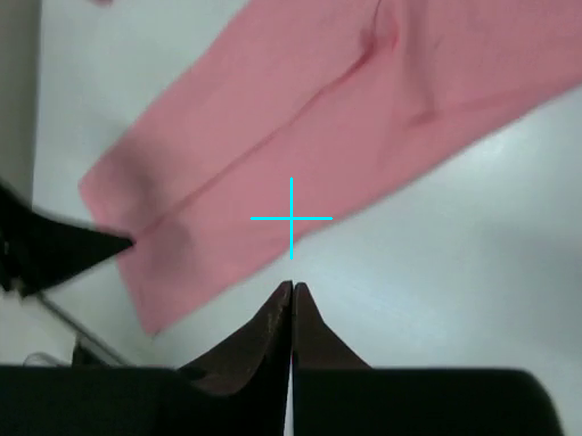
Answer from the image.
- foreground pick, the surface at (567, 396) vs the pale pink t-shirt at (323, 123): the surface at (567, 396)
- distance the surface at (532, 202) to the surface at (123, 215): 0.418 m
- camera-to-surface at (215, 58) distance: 0.410 m
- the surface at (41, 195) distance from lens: 0.603 m
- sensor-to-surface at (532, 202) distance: 0.283 m
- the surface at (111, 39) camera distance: 0.483 m
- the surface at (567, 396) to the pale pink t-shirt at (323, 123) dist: 0.263 m
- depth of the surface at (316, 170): 0.369 m
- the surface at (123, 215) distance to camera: 0.516 m
